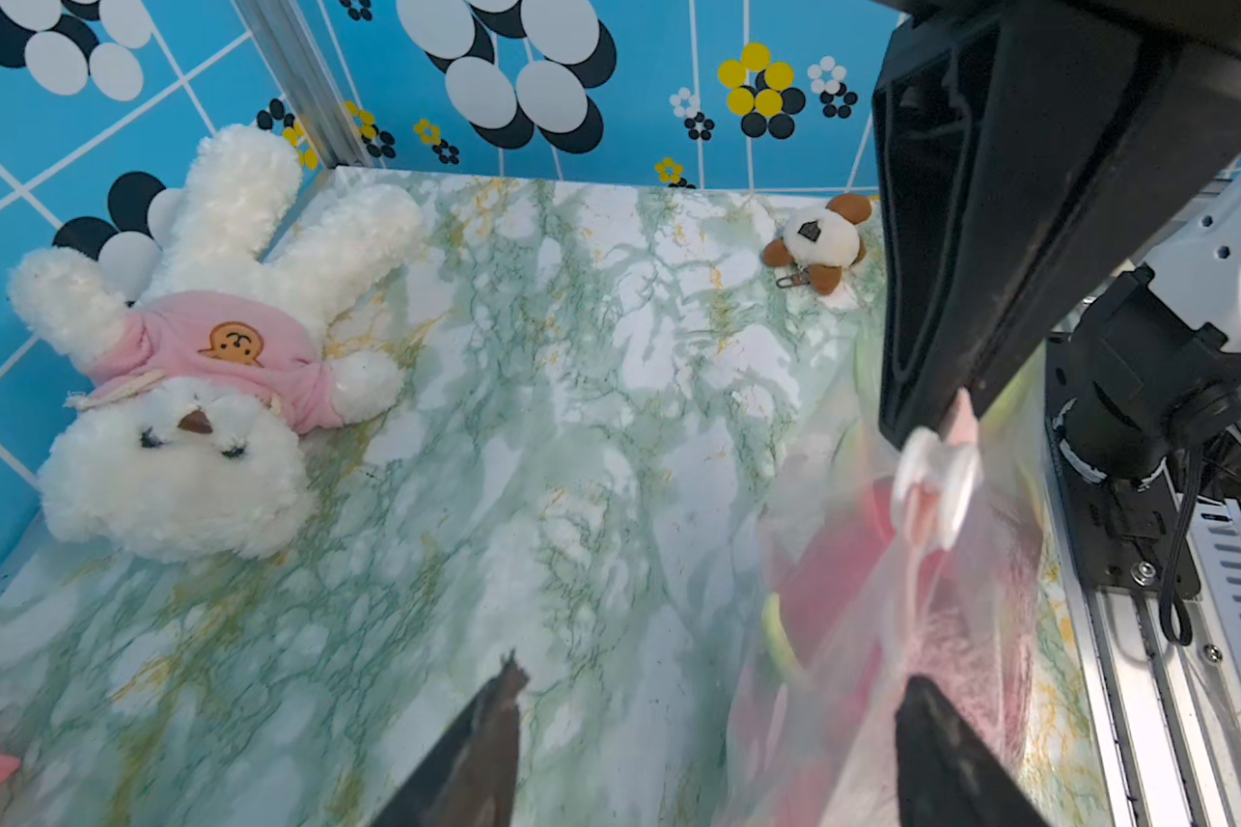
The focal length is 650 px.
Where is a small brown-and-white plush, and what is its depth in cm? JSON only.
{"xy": [815, 242], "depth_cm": 58.2}
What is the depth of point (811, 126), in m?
0.689
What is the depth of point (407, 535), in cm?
45.3
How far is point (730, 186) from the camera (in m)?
0.753
